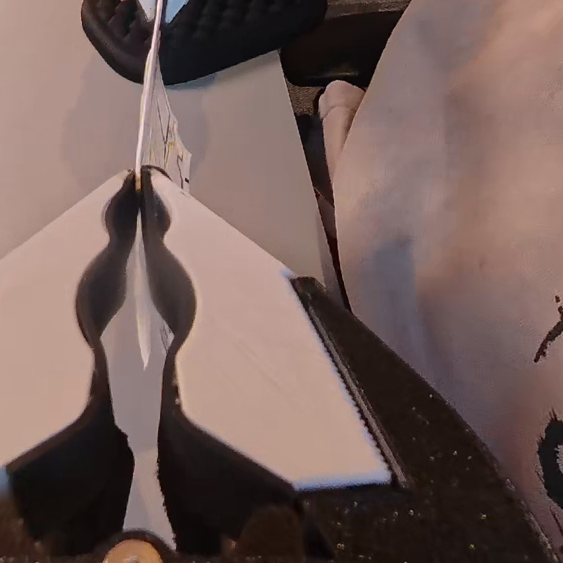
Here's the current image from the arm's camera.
- What distance is there between point 28,441 and point 501,20 in centimetres?
- 25.2 cm.
- What's the depth to point 406,137 in centimetres?
- 28.6 cm.
- Please compute the straight-line distance between point 262,339 and point 406,137. Use centimetres.
- 22.4 cm.
- Could you work out the distance between point 106,303 and point 456,363 in centimetres?
- 20.8 cm.
- I'd like the distance from the camera to point 28,441. Use centimetres.
- 6.4 cm.
- Hey, which is nearer the camera, point 262,339 or point 501,20?
- Point 262,339.
- Find the depth of point 106,303. Use centimetres.
- 9.8 cm.
